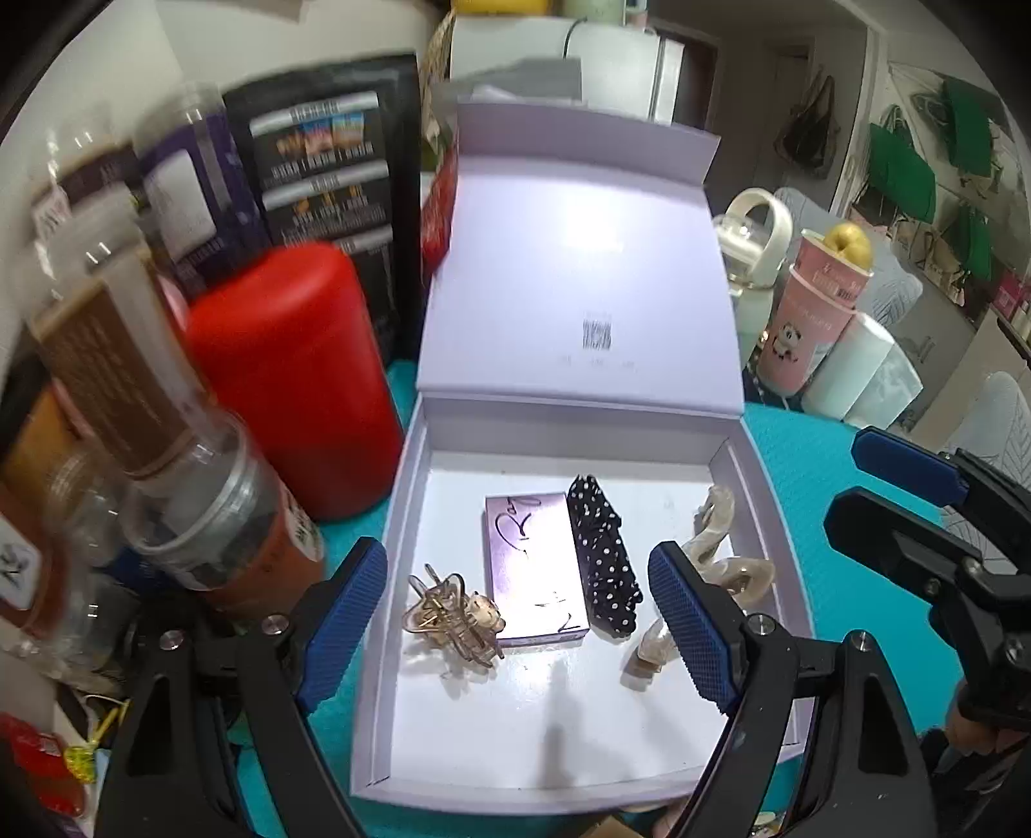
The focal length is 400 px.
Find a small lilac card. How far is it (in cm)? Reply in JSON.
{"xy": [535, 583], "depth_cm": 20.6}
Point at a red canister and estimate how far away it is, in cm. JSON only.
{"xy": [281, 341], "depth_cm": 14.8}
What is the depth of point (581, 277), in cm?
25.7
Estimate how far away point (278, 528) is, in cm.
15.8
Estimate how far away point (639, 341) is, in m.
0.25
